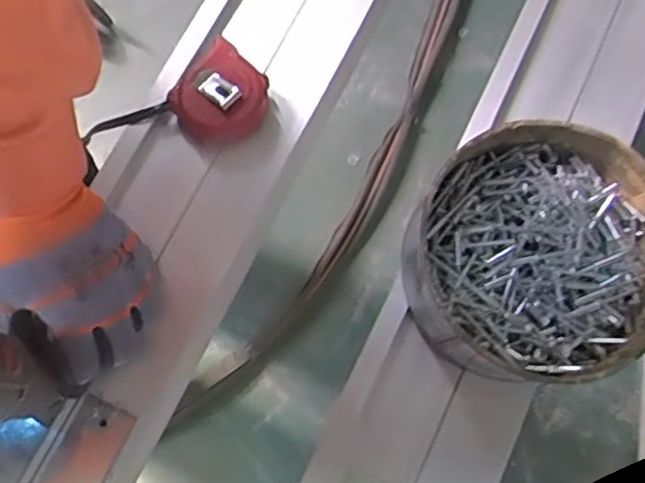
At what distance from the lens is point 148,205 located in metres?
0.51

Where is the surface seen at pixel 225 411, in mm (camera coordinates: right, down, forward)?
(-153, 268, 1044)

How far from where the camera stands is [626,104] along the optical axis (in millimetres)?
722

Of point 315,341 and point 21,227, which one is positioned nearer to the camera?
point 21,227

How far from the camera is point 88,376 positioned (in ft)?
1.40

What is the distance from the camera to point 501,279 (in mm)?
438

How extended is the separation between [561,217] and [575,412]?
2.364 ft

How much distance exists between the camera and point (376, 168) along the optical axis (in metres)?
1.16

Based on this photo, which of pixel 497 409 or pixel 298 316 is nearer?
pixel 497 409

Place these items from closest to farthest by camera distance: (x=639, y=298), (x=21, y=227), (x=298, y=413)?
1. (x=21, y=227)
2. (x=639, y=298)
3. (x=298, y=413)

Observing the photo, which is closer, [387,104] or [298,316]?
[298,316]

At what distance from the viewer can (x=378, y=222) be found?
3.692 feet

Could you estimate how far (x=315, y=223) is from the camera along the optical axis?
1.14 m

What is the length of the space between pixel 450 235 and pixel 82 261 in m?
0.24

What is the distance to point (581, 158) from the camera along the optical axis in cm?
46.3

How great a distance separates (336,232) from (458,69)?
1.152 ft

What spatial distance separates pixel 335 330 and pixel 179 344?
585 mm

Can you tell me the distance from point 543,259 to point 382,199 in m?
0.70

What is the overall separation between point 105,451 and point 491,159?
338 millimetres

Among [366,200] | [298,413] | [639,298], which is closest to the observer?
[639,298]

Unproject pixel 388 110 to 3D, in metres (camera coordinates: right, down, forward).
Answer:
(0.119, -0.238, 1.212)

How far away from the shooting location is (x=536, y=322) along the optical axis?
0.44 meters

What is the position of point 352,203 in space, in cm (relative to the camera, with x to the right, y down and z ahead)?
(5.1, -6.6, 115.2)
